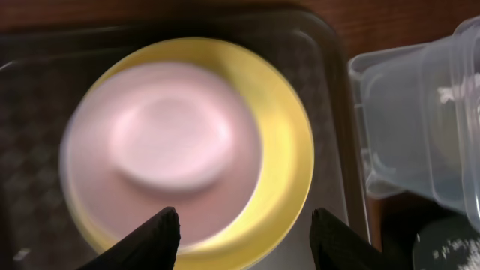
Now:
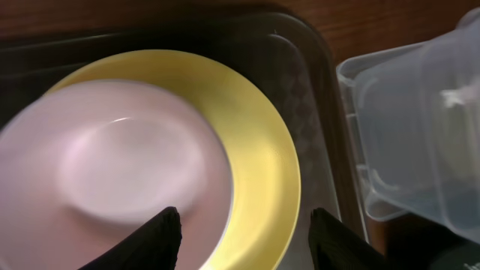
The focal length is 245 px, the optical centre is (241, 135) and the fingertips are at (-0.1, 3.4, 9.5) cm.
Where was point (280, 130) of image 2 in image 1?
[297, 114]
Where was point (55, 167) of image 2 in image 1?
[109, 136]
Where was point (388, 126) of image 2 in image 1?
[391, 116]
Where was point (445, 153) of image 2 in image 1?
[437, 140]
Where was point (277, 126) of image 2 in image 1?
[295, 110]
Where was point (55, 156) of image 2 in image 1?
[110, 126]
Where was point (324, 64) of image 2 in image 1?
[337, 59]
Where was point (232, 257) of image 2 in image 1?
[252, 221]
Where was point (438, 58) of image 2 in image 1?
[437, 60]
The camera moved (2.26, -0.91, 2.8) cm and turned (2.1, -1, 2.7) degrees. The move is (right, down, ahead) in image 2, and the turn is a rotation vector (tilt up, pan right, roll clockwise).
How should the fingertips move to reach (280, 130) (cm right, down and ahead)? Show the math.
In image 1: (297, 114)
Lens distortion: small
Without the rotation = (297, 114) rotated by (-2.1, 1, -2.7) degrees = (301, 120)
Shift in x = 301 − 280 = 21 px
Pixels from centre = 301 − 241 = 60 px
Depth = (focal length × move right − pixels from centre × move ahead) / shift = (245 × 2.26 − 60 × 2.8) / 21 = (553.7 − 168) / 21 = 385.7 / 21 = 18.4 cm
Right of the camera = (x − centre x) × depth / focal length = (280 − 241) × 18.4 / 245 = 2.9 cm
Down from the camera = (y − centre y) × depth / focal length = (130 − 135) × 18.4 / 245 = -0.4 cm
From the fingertips = (right, down, depth) − fingertips = (2.9, -0.4, 18.4) − (-0.1, 3.4, 9.5) = (3.0, -3.8, 8.9) cm
Is that point where the fingertips would close? no
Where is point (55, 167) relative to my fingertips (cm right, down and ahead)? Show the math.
In image 1: (109, 136)
Lens distortion: small
Without the rotation = (109, 136) rotated by (-2.1, 1, -2.7) degrees = (115, 151)
Shift in x = 115 − 55 = 60 px
Pixels from centre = 115 − 241 = -126 px
Depth = (focal length × move right − pixels from centre × move ahead) / shift = (245 × 2.26 − (-126) × 2.8) / 60 = (553.7 − (-352.8)) / 60 = 906.5 / 60 = 15.1 cm
Right of the camera ≈ -11.7 cm
Down from the camera ≈ 2.0 cm
From the fingertips = (right, down, depth) − fingertips = (-11.7, 2.0, 15.1) − (-0.1, 3.4, 9.5) = (-11.6, -1.4, 5.6) cm
Is that point where the fingertips would close? no
